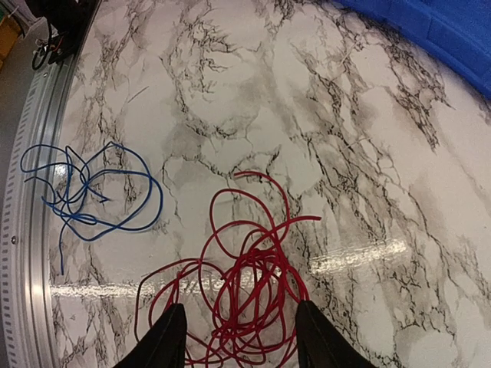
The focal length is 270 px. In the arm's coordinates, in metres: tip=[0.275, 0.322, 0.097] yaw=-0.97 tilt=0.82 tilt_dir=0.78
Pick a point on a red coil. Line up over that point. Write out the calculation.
Red coil: at (235, 339)
Going straight down, the gripper lands at: (265, 297)
Gap right in the image ≈ -0.021 m
Gap up in the image ≈ -0.031 m
Image right, in the arm's axes = (cos(yaw), sin(yaw)) = (cos(-0.97), sin(-0.97)) = (0.565, -0.825)
Image up, in the arm's axes = (-sin(yaw), cos(yaw)) = (0.825, 0.565)
Move = gap right × image right + gap up × image up = -0.021 × (0.565, -0.825) + (-0.031) × (0.825, 0.565) = (-0.037, 0.000) m
Goal = tip + move = (0.275, 0.322) + (-0.037, 0.000) = (0.238, 0.322) m
Distance to move = √((-0.037)² + 0.000²) = 0.037 m
Lined up already (within 0.02 m)? 0.037 ≥ 0.02, so no
